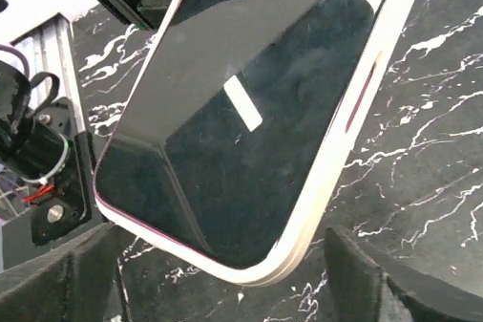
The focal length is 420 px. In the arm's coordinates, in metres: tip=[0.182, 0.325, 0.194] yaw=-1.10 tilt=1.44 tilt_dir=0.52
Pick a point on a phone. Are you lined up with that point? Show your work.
Phone: pixel (221, 163)
Spot straight below the gripper: (219, 233)
Offset right in the image ≈ 0.020 m
Offset up in the image ≈ -0.002 m
Image right, in the arm's axes = (cos(yaw), sin(yaw)) = (cos(-1.10), sin(-1.10)) = (0.454, -0.891)
Image up, in the arm's axes = (-sin(yaw), cos(yaw)) = (0.891, 0.454)
Move = offset right * image right + offset up * image up = 0.020 * (0.454, -0.891) + (-0.002) * (0.891, 0.454) = (0.007, -0.019) m
Goal = tip + move = (0.182, 0.325) + (0.007, -0.019) = (0.189, 0.306) m
Length of the move = sqrt(0.007^2 + (-0.019)^2) = 0.02025 m
Lined up (within 0.02 m)? 0.02025 >= 0.02, so no
